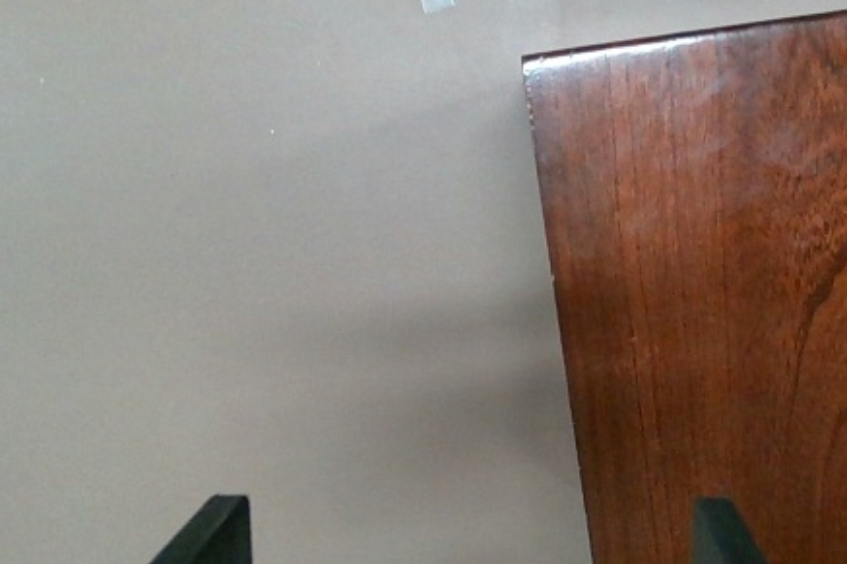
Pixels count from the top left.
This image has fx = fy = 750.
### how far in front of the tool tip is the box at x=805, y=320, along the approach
Approximately 22.4 cm.

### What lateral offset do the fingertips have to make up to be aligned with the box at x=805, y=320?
Right by 15.7 cm.

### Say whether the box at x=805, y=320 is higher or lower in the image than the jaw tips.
Higher.

